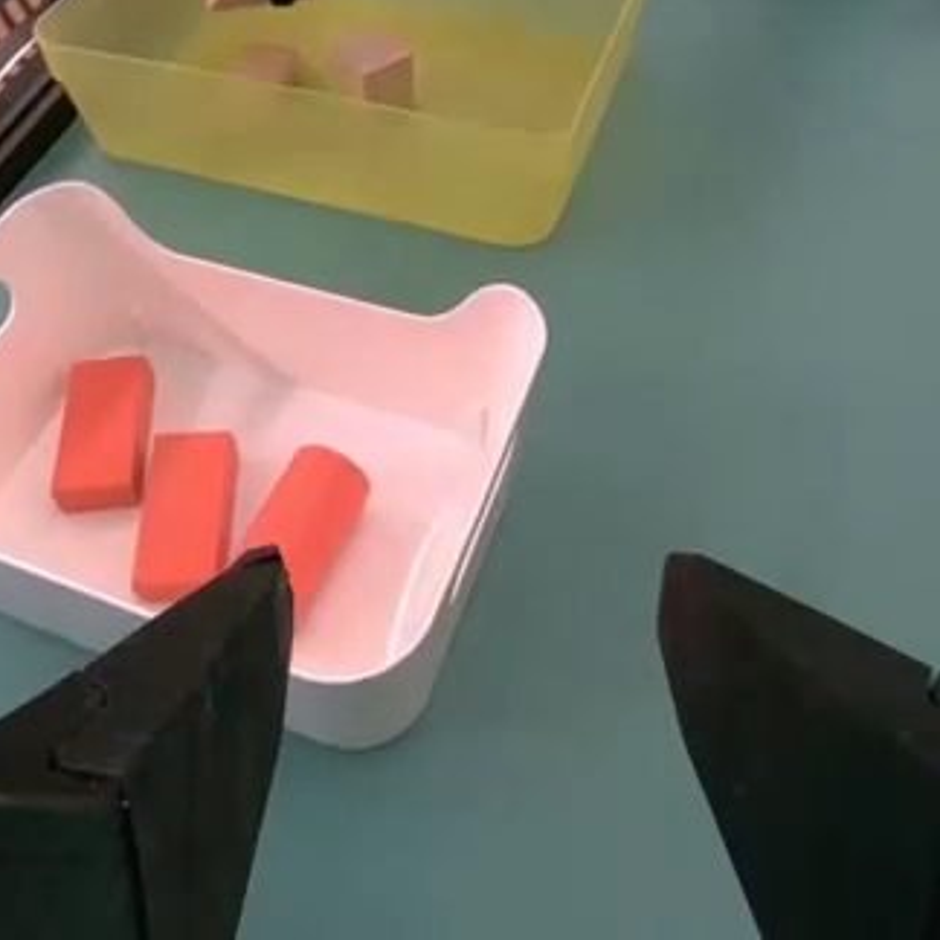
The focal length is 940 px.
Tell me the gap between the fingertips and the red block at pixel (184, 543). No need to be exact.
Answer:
approximately 0.23 m
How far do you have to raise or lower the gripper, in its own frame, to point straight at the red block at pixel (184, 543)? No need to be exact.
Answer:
0.09 m down
